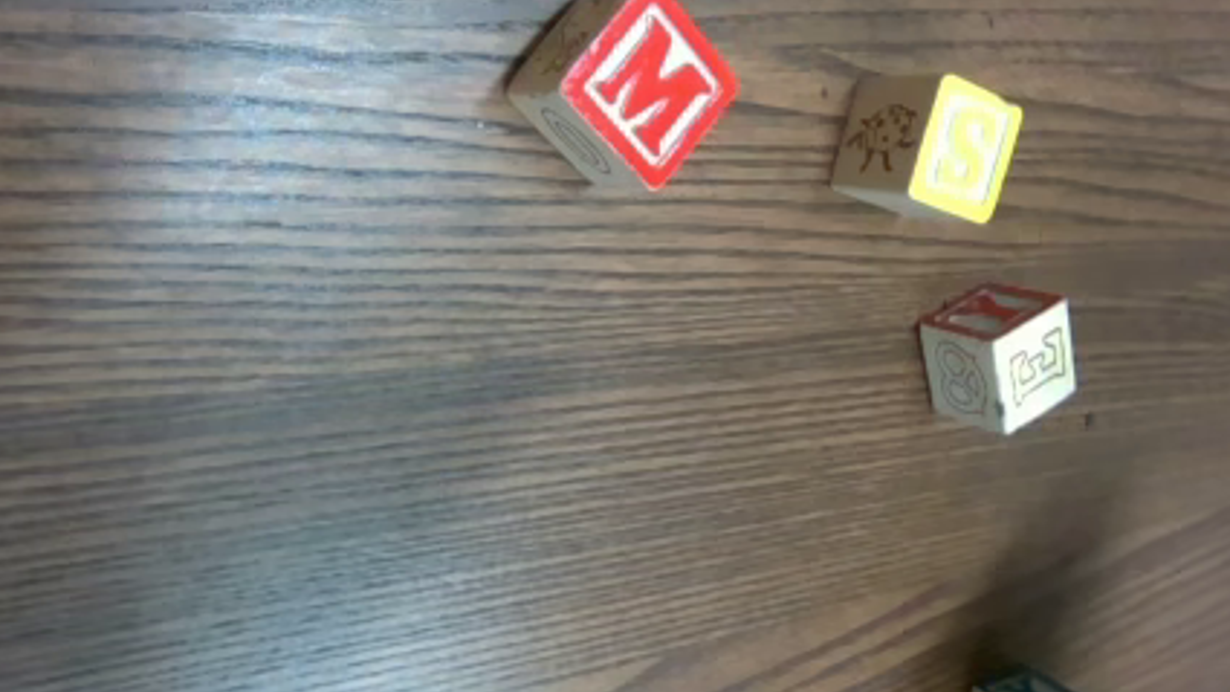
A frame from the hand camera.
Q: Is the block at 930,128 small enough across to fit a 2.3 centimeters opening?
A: no
